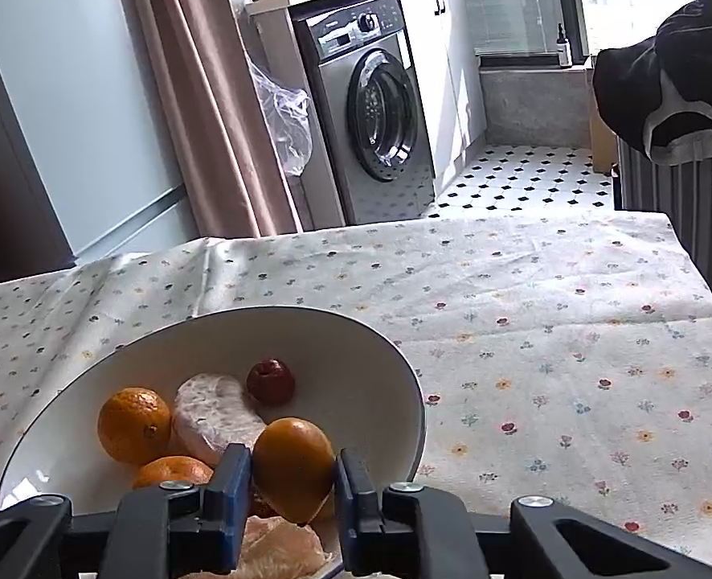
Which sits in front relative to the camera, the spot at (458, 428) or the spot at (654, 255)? The spot at (458, 428)
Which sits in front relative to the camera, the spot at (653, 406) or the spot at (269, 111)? The spot at (653, 406)
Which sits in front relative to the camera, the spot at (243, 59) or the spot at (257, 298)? The spot at (257, 298)
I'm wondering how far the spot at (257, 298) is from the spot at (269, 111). Roughly 1.108 m
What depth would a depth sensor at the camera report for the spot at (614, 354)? Roughly 0.303 m
